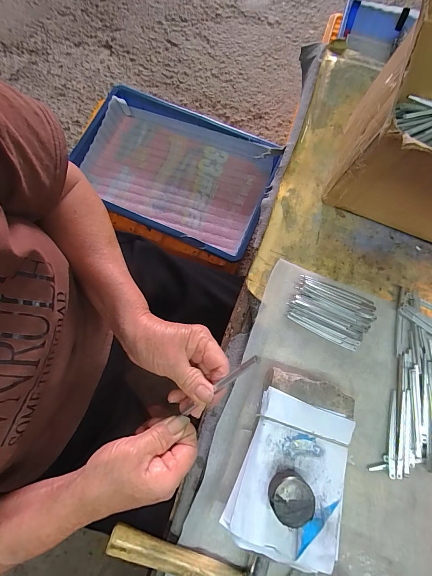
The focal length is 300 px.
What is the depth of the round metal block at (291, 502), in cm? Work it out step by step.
Edges: (292, 469), (292, 529)
Physical span ≈ 5.5 cm
Span in pixels = 529 - 469 = 60 px
Depth = focal length * physical span / span in pixels = 300 * 5.5 / 60 = 27.5 cm
